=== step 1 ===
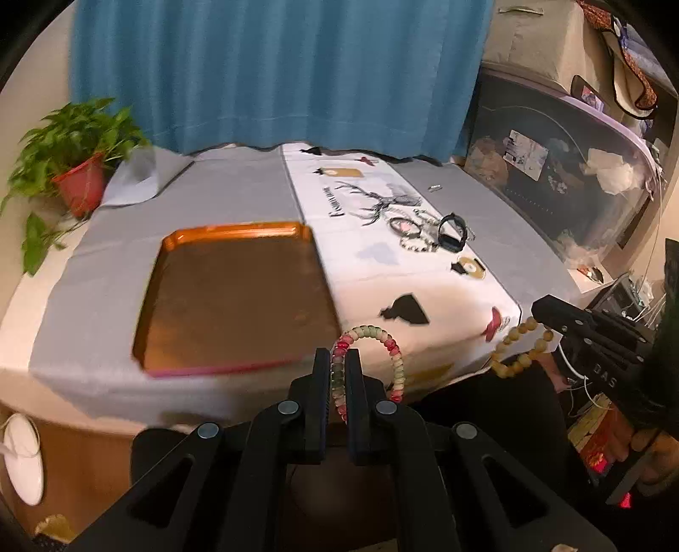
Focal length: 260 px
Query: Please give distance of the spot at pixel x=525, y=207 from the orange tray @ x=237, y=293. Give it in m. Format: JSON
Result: {"estimate_m": 0.803}
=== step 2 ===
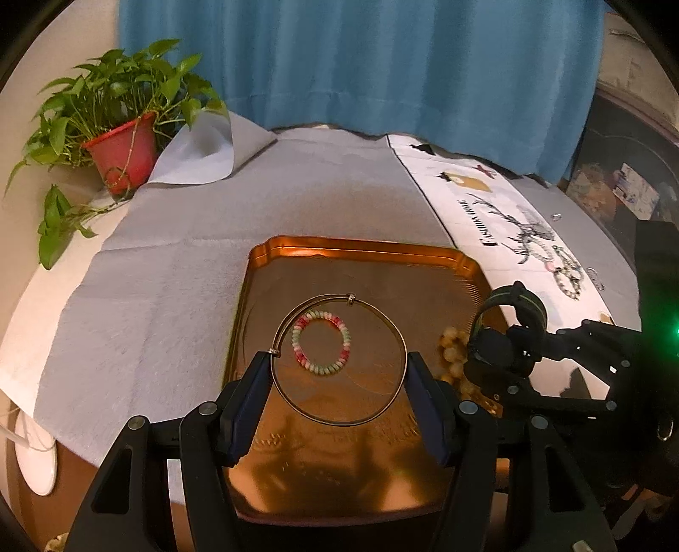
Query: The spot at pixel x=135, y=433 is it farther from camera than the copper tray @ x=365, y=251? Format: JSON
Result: {"estimate": false}
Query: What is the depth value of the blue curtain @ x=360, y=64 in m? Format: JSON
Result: {"estimate_m": 0.412}
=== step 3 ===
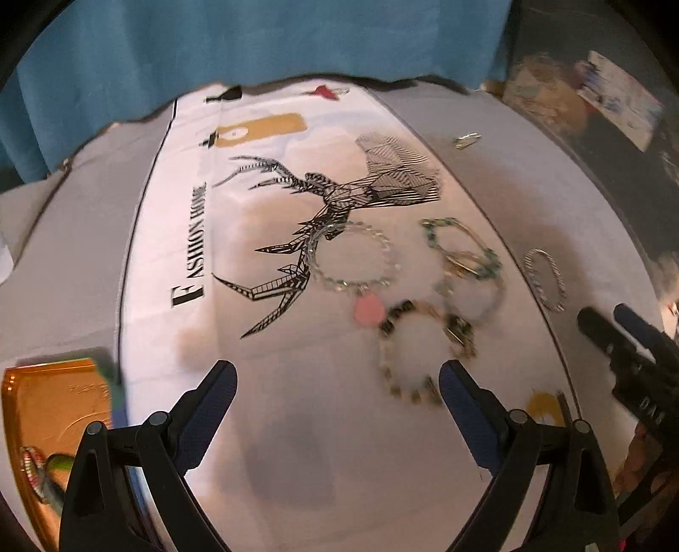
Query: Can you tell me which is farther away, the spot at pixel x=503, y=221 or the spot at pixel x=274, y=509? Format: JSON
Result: {"estimate": "spot at pixel x=503, y=221"}
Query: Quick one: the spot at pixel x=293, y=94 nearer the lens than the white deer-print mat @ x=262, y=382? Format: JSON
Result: {"estimate": false}
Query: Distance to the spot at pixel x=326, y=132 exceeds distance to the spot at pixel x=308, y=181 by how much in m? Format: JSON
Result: {"estimate_m": 0.042}
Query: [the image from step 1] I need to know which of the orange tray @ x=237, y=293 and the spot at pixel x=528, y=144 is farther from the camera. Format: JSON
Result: {"estimate": "spot at pixel x=528, y=144"}
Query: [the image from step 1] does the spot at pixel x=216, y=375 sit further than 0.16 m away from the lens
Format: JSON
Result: {"estimate": true}
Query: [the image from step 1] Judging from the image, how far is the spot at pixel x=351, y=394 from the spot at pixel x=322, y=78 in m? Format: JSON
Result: {"estimate_m": 0.776}
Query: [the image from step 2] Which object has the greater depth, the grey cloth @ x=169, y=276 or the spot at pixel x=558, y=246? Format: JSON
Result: {"estimate": "spot at pixel x=558, y=246"}
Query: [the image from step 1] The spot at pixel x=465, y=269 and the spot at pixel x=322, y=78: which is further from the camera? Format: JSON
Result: {"estimate": "spot at pixel x=322, y=78"}
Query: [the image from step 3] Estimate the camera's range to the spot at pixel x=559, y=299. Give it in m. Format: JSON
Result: {"estimate_m": 0.168}
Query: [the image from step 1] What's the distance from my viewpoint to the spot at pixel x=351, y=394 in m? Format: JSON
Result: {"estimate_m": 0.086}
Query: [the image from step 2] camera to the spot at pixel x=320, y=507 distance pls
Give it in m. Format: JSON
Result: {"estimate_m": 0.128}
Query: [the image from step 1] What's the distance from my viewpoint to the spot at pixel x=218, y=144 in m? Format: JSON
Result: {"estimate_m": 0.644}
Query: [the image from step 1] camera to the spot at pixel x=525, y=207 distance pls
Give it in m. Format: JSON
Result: {"estimate_m": 0.620}
